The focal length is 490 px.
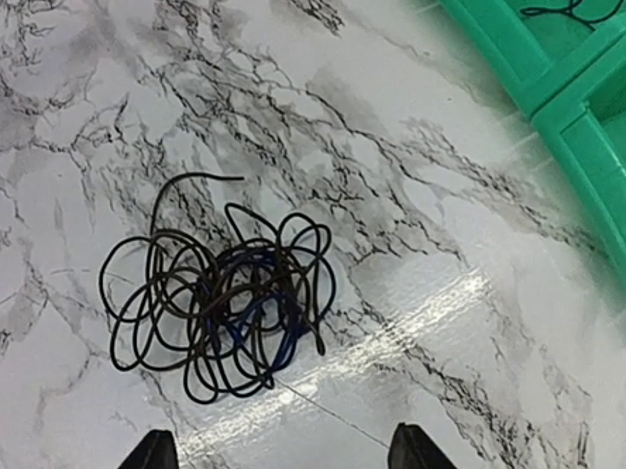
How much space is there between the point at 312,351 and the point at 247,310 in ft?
0.115

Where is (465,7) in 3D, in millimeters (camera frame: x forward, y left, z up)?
(235, -84, 121)

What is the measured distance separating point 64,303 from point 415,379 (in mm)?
179

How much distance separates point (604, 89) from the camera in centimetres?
19.6

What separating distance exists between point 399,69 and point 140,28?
6.72 inches

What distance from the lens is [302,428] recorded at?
20.8cm

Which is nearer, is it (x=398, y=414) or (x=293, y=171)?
(x=398, y=414)

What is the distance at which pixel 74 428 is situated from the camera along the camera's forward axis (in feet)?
0.686

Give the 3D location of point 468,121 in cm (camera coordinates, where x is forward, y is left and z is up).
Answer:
(25.3, -8.6, 6.1)

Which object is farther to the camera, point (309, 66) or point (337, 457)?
point (309, 66)

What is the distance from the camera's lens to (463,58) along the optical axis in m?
0.268

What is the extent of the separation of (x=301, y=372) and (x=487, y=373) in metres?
0.086

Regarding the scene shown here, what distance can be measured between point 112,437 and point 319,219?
0.149 meters

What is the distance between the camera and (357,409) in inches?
8.24

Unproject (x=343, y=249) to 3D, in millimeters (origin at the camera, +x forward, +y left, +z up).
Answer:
(234, -15, -7)

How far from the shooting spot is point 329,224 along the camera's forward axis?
23.8cm

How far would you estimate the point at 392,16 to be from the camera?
11.03 inches

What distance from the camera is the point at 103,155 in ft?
0.845

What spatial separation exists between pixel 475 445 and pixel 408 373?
1.86 inches

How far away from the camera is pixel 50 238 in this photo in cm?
24.2

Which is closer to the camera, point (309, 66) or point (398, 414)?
point (398, 414)

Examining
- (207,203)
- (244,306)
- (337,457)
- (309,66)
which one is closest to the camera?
(337,457)

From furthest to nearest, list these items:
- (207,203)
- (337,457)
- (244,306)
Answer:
1. (207,203)
2. (244,306)
3. (337,457)
